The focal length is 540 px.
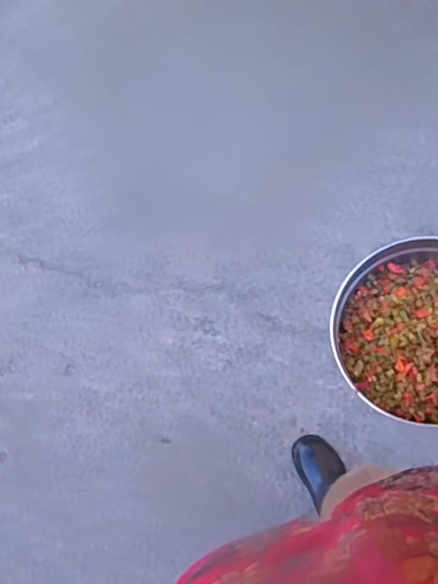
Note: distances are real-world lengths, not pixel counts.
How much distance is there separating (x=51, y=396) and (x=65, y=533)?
1.128 feet

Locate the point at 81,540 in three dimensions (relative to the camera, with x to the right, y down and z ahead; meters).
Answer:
(-0.337, 0.614, 1.320)

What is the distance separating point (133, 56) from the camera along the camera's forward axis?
5.594 ft

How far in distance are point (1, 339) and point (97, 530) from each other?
1.866ft

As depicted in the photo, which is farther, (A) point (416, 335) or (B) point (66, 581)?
(B) point (66, 581)

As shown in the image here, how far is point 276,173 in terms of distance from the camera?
5.032 feet

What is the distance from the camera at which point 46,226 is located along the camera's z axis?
1.581m

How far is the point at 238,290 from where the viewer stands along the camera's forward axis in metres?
1.470

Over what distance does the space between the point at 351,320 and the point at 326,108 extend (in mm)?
1146

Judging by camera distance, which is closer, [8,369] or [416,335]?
[416,335]

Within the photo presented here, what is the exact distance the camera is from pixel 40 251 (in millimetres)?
1554

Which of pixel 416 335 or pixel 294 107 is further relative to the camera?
pixel 294 107

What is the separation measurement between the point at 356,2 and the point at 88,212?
1028mm

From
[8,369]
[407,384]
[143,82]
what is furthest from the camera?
[143,82]

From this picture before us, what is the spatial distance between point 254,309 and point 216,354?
0.161m

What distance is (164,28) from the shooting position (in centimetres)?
171.8

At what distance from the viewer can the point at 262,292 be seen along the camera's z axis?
57.43 inches

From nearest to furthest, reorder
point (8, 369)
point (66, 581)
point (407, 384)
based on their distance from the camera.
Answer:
1. point (407, 384)
2. point (66, 581)
3. point (8, 369)

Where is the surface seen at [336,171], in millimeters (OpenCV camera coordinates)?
(333, -337, 1511)

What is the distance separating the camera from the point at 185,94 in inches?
64.40

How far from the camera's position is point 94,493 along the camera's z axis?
1343 millimetres

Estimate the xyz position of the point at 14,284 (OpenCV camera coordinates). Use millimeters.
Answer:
(-555, -15, 1540)

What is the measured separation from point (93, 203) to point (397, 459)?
1.089 m
